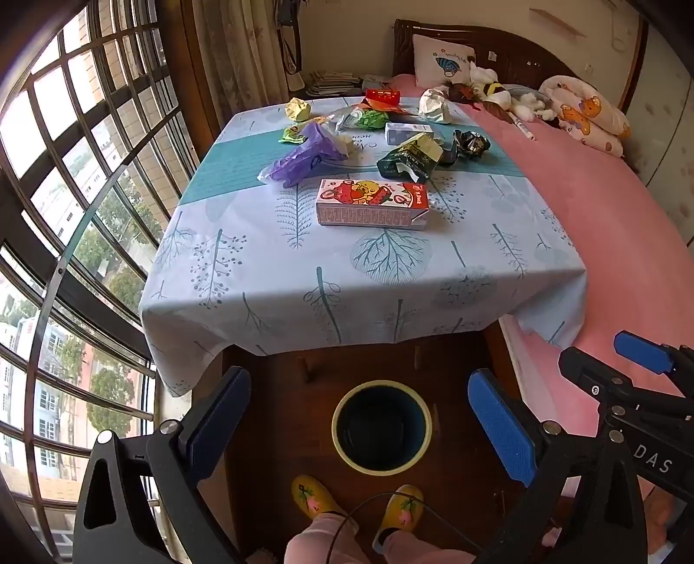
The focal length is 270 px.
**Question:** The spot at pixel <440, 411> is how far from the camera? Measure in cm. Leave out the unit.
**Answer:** 79.1

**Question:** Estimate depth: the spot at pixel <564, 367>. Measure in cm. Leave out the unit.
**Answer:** 11.0

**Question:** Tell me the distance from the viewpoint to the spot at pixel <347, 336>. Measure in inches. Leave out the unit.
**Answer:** 13.8

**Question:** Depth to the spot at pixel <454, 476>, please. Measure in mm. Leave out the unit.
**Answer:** 673

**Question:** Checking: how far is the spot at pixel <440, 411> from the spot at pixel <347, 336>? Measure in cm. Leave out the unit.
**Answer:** 61.6

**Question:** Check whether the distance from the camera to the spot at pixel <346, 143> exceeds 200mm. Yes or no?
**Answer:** yes

